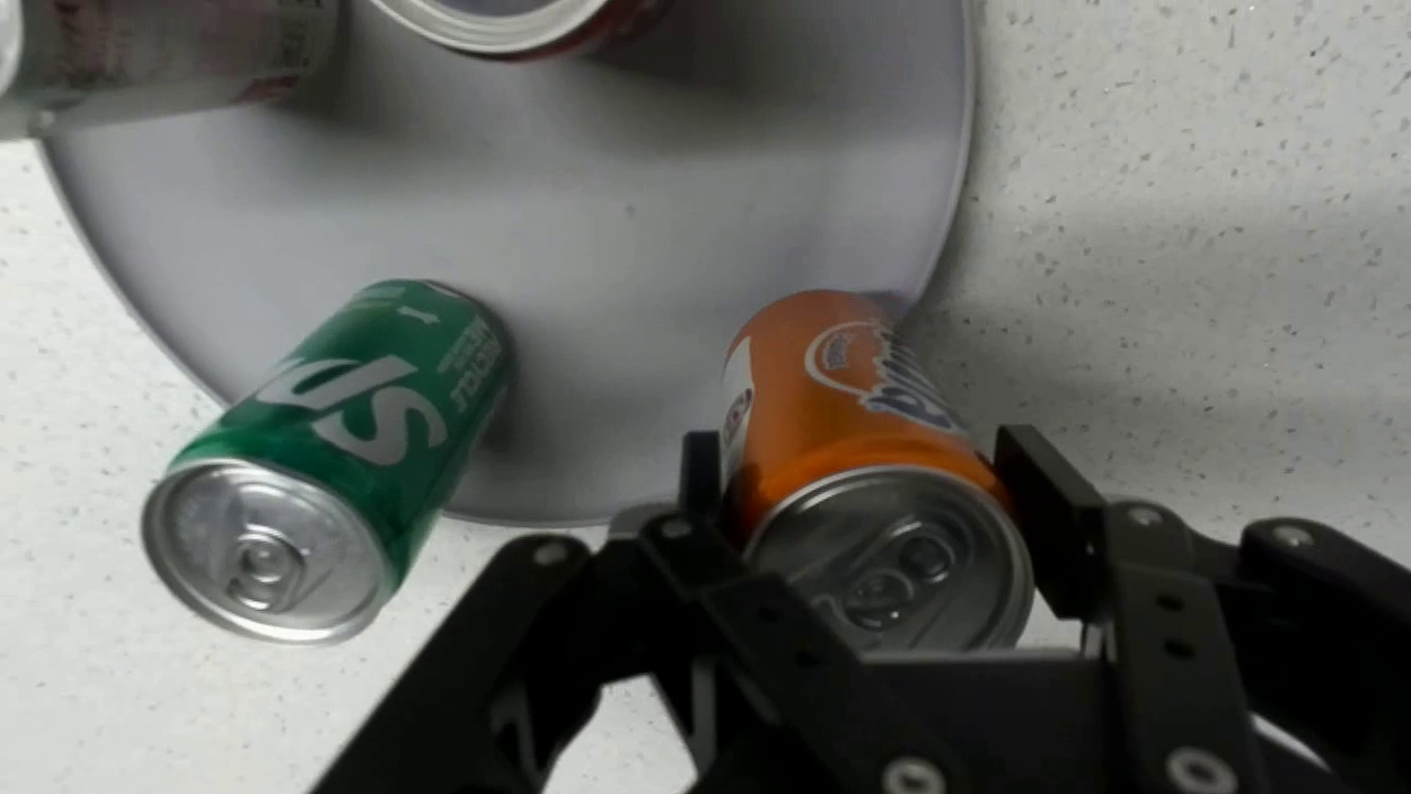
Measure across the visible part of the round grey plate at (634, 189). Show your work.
Real span ~ 25.3 cm
Opposite edges: (102, 264), (935, 261)
Span in the image = sqrt((935 - 102)**2 + (264 - 261)**2) = 833 px
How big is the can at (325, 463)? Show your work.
Real span ~ 10.9 cm
Opposite edges: (217, 623), (444, 289)
Span in the image = sqrt((444 - 217)**2 + (623 - 289)**2) = 404 px
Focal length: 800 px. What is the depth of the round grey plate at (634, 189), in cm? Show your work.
Distance = focal length * real span / span in the image = 800 * 25.3 / 833 = 24.3 cm
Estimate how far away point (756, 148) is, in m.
0.238
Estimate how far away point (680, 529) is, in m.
0.123
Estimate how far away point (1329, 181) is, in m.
0.240
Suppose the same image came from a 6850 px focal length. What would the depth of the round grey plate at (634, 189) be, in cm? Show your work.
Distance = focal length * real span / span in the image = 6850 * 25.3 / 833 = 208.0 cm
